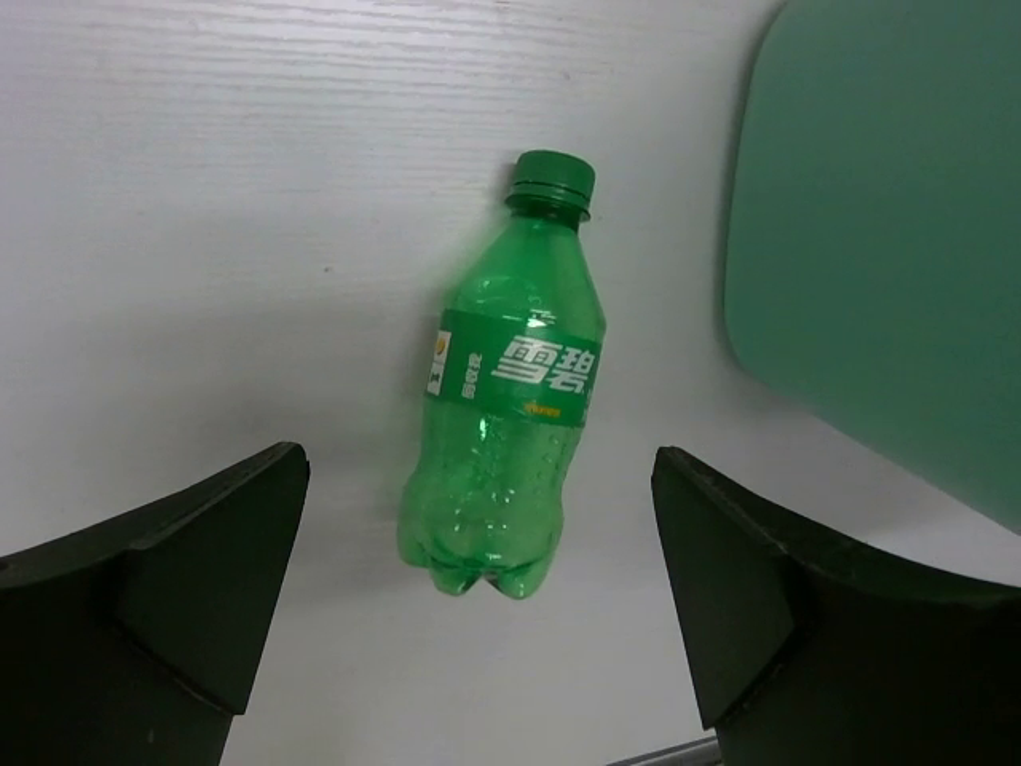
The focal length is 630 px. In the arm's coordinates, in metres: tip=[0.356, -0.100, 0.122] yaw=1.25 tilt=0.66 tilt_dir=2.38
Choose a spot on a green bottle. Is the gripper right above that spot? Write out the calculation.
Green bottle: at (522, 326)
Going straight down, the gripper lands at: (401, 353)
Error right in the picture ≈ 0.032 m
Error up in the picture ≈ 0.019 m
Picture right, in the arm's axes = (cos(yaw), sin(yaw)) = (cos(1.25), sin(1.25)) = (0.315, 0.949)
Picture up, in the arm's axes = (-sin(yaw), cos(yaw)) = (-0.949, 0.315)
Move = error right * picture right + error up * picture up = 0.032 * (0.315, 0.949) + 0.019 * (-0.949, 0.315) = (-0.008, 0.036) m
Target = tip + move = (0.356, -0.100) + (-0.008, 0.036) = (0.348, -0.064) m
Distance to move = sqrt((-0.008)^2 + 0.036^2) = 0.037 m
Lined up (within 0.02 m)? 0.037 >= 0.02, so no
